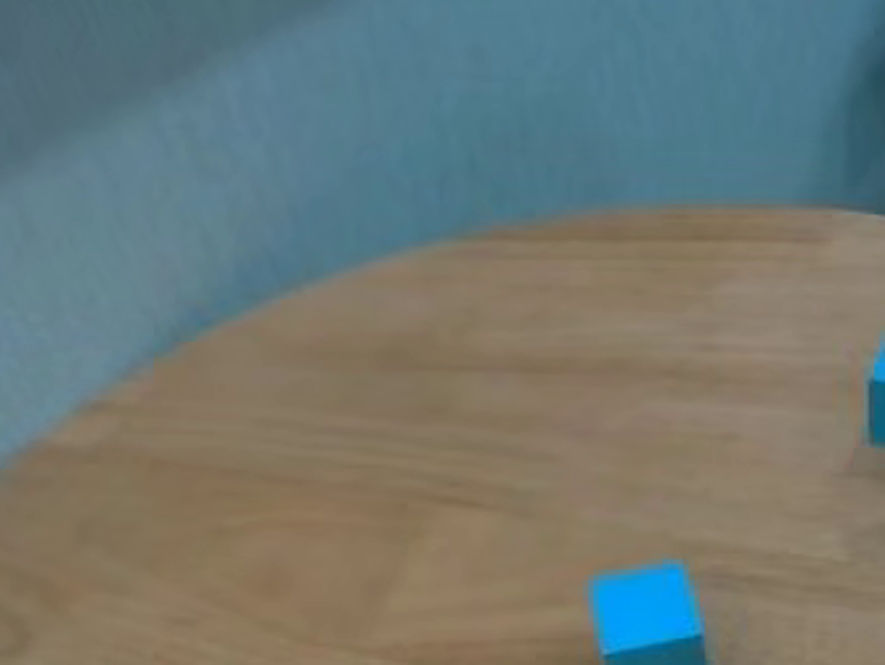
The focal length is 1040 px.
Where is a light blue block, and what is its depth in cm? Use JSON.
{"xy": [647, 623], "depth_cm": 30.4}
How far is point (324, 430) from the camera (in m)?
0.472
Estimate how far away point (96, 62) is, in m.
0.502
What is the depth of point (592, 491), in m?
0.398
